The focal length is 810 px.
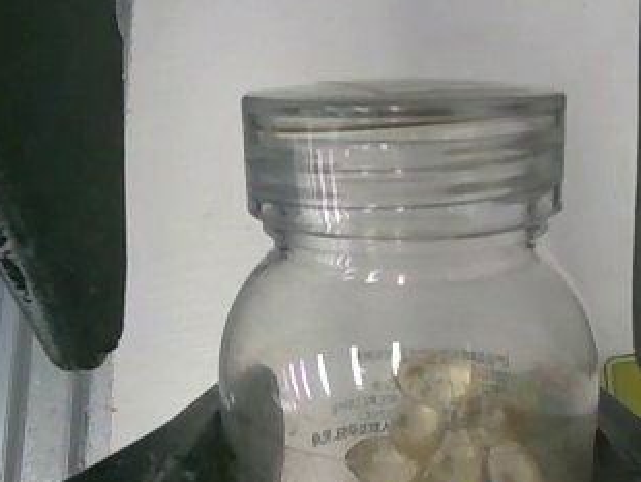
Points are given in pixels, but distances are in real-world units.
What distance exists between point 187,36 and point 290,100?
36.5cm

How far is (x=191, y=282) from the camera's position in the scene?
38.4 cm

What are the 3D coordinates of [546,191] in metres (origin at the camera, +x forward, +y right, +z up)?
(0.094, 0.027, 0.006)

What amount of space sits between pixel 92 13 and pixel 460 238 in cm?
6.3

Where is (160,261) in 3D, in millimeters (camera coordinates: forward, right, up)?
(391, -74, -10)

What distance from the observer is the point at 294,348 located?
9.6 cm

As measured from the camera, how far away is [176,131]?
41.7cm

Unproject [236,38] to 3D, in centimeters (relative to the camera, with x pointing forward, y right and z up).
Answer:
(43.2, -4.2, 10.5)

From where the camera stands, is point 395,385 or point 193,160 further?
point 193,160

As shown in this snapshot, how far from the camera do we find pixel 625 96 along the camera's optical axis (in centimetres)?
37.7

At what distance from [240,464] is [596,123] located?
317mm

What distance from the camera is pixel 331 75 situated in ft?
1.35

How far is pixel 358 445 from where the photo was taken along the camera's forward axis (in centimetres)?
9.2

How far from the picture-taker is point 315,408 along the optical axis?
94 mm

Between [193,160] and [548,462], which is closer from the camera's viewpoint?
[548,462]

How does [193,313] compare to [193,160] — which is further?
[193,160]

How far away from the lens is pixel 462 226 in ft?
0.29

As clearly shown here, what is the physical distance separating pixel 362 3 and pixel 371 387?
0.36 m

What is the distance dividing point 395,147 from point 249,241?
0.30 metres

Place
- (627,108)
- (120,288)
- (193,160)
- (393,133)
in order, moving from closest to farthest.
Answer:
(393,133) → (120,288) → (627,108) → (193,160)

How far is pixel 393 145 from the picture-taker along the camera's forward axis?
3.34 inches

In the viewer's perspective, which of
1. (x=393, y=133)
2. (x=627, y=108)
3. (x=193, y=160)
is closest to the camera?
(x=393, y=133)

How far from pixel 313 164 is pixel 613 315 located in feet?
0.93
